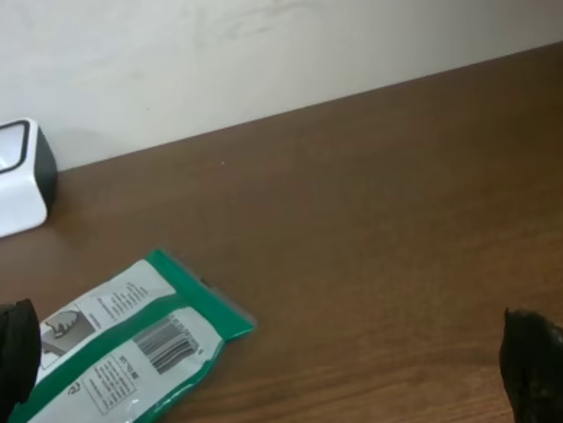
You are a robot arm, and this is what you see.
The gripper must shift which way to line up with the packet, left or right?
Left.

